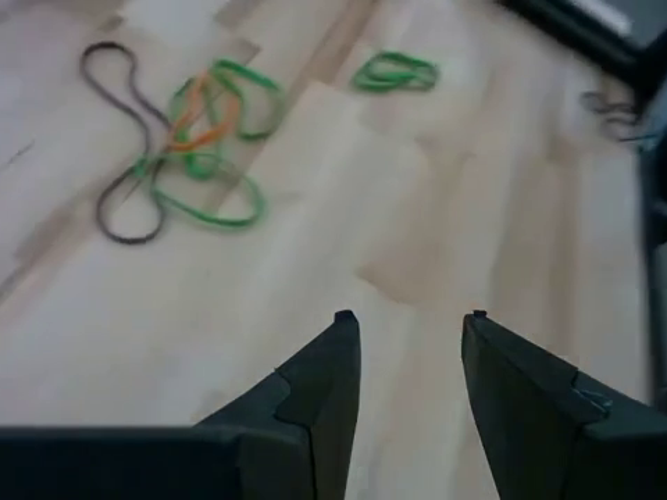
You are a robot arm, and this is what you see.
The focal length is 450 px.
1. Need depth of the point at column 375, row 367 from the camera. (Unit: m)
0.250
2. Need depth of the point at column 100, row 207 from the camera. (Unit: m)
0.247
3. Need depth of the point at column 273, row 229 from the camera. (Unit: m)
0.272
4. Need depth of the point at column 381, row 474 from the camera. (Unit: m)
0.223
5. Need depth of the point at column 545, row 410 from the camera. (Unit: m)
0.063
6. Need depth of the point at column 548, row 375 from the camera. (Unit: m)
0.070
